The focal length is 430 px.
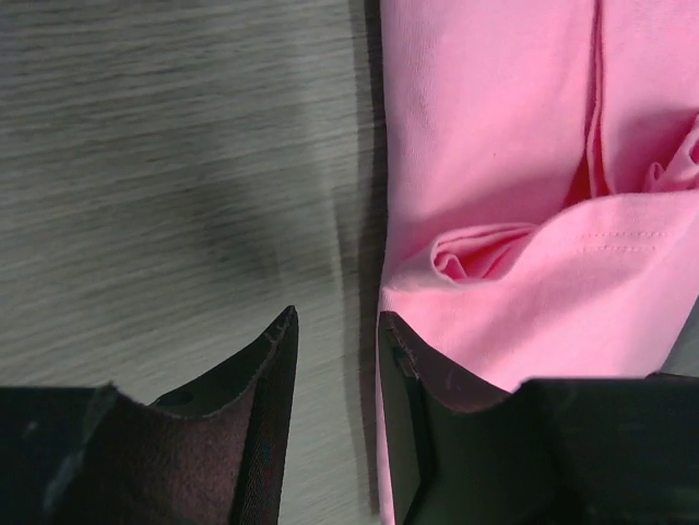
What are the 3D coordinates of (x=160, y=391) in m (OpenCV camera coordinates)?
(-0.071, 0.047, 0.158)

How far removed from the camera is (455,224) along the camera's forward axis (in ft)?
0.53

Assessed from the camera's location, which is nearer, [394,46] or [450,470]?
[450,470]

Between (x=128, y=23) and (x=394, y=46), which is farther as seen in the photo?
(x=394, y=46)

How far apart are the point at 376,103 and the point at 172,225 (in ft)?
0.25

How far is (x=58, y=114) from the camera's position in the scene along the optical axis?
0.353 feet

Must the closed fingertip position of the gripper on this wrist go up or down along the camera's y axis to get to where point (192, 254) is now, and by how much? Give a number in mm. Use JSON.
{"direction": "up", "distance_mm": 22}

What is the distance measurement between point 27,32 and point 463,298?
0.16m

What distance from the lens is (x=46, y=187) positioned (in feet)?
0.37

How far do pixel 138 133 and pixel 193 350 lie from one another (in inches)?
3.05

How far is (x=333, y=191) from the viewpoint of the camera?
0.490 ft

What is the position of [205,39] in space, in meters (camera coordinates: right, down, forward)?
(-0.039, -0.060, 0.113)

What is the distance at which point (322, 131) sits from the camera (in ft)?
0.45

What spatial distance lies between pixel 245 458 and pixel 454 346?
133mm

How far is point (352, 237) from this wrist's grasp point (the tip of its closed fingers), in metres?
0.03

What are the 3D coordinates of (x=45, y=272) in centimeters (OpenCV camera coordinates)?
(-8.9, 0.2, 12.3)

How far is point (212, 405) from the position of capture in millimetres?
70

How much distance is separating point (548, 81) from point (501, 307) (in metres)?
0.09

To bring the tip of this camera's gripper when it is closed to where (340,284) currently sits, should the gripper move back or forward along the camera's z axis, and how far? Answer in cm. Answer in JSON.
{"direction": "forward", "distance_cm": 2.0}

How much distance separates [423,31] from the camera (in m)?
0.13

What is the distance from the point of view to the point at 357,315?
0.18 m

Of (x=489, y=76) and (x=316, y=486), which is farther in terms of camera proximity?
(x=316, y=486)

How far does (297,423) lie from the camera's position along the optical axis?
0.20m

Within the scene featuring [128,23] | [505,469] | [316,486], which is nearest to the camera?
[505,469]

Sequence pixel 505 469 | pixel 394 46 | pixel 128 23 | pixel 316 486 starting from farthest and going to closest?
pixel 316 486
pixel 394 46
pixel 128 23
pixel 505 469

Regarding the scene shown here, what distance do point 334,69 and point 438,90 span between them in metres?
0.03

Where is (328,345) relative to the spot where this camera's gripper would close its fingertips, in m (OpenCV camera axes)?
(-0.006, 0.016, 0.032)
